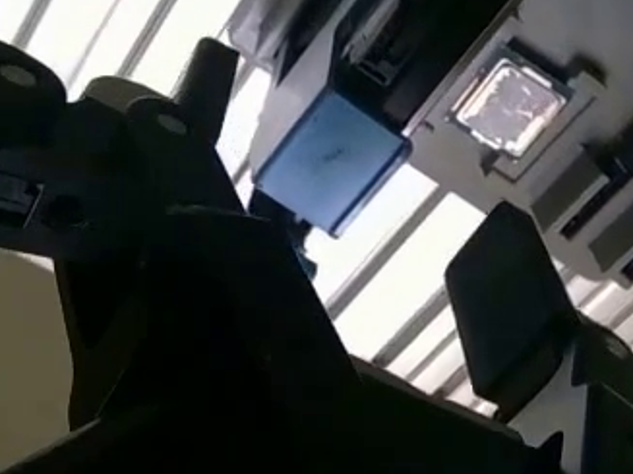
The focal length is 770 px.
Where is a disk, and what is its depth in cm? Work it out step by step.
Pixel: (330, 155)
Edges: (293, 211), (368, 115)
Apparent size = sqrt((368 - 293)^2 + (211 - 115)^2) = 122 px
True size ≈ 2.5 cm
Distance = focal length * true size / apparent size = 770 * 2.5 / 122 = 15.8 cm
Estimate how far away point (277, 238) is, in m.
0.094
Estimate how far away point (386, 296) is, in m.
0.364
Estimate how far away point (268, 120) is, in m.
0.181
